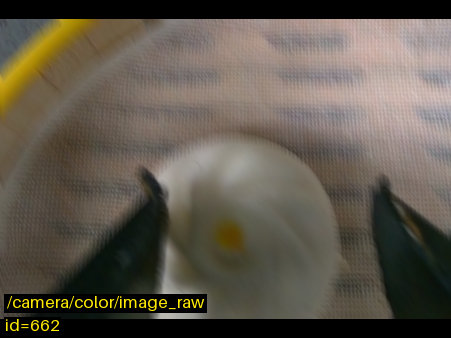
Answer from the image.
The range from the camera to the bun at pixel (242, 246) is 10 cm.
